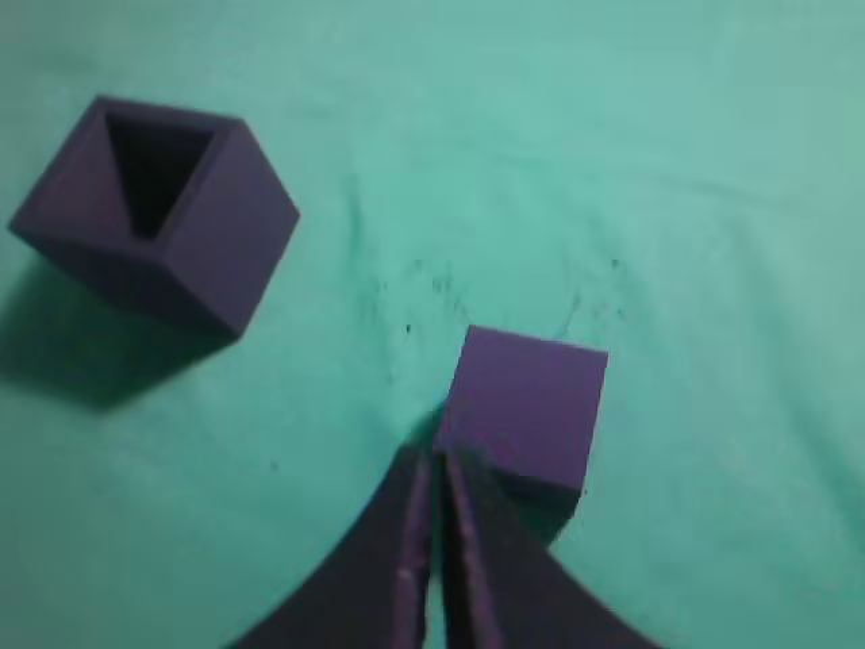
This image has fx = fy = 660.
How much farther forward along the tool axis is the big dark box at pixel (x=156, y=210) than the fingertips? Roughly is fine.
Close to 0.24 m.
Gripper needs to go left or right to reach the small purple cube at pixel (x=525, y=404)?
It's right for the small purple cube at pixel (x=525, y=404).
To grab the big dark box at pixel (x=156, y=210), do I steer left or right?
Hmm, left.
Tell me the along-axis distance from the gripper's tips to the small purple cube at pixel (x=525, y=404). Roughly is fine.
About 0.10 m along the axis.
